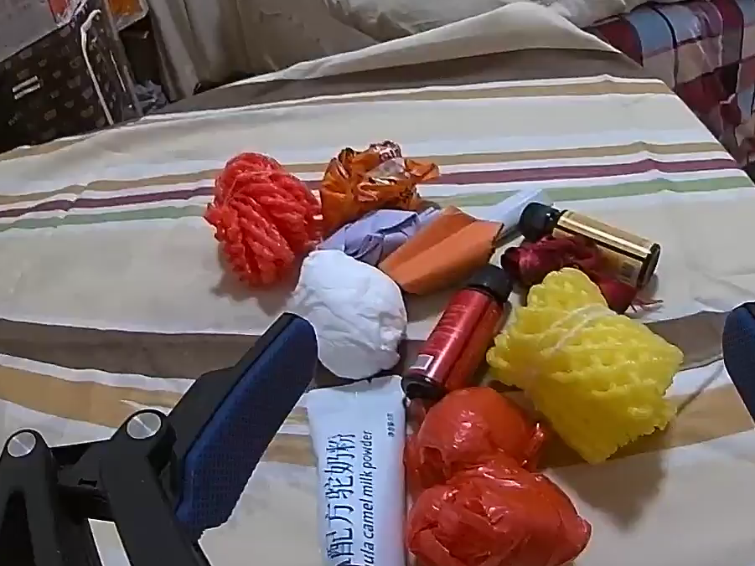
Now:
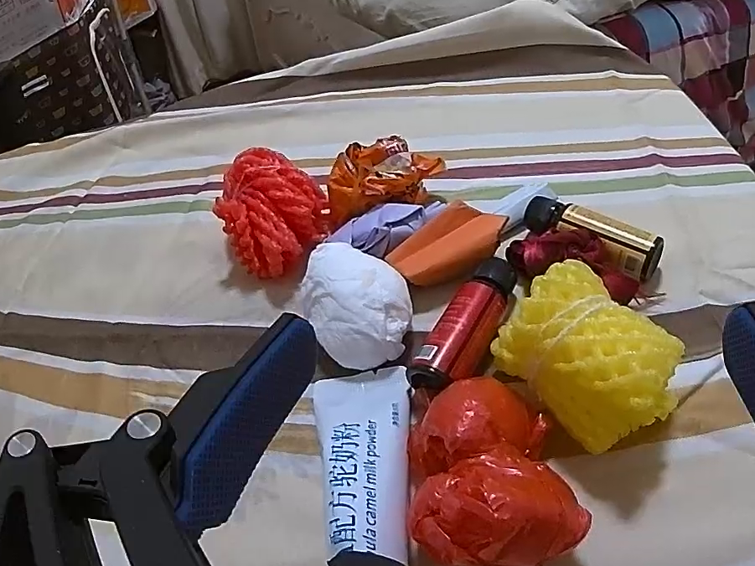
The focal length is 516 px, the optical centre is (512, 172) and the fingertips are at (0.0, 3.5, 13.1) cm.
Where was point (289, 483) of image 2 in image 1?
[283, 493]
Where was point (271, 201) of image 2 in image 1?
[262, 207]
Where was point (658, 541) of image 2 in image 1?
[657, 550]
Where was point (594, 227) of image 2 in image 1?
[591, 234]
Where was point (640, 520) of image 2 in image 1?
[639, 529]
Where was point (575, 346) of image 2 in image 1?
[573, 355]
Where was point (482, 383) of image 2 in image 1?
[478, 393]
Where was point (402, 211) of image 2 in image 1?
[396, 217]
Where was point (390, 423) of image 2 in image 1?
[386, 433]
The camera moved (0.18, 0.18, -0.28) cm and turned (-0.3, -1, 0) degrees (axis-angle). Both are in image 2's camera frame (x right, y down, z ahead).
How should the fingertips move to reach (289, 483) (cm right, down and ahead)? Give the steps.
Match in image 1: (283, 493)
Lens distortion: too large to triangulate
Depth by eye ≈ 15.7 cm
Right of the camera ≈ -8.5 cm
Down from the camera ≈ 11.9 cm
Offset = (right, down, depth) - fingertips = (-8.5, 11.9, 15.7) - (0.0, 3.5, 13.1) = (-8.5, 8.4, 2.6) cm
Would the fingertips close on that exact spot? no
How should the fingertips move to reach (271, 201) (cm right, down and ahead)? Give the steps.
Match in image 1: (262, 207)
Lens distortion: too large to triangulate
Depth by eye ≈ 24.5 cm
Right of the camera ≈ -12.4 cm
Down from the camera ≈ 1.5 cm
Offset = (right, down, depth) - fingertips = (-12.4, 1.5, 24.5) - (0.0, 3.5, 13.1) = (-12.4, -2.0, 11.4) cm
Would the fingertips close on that exact spot? no
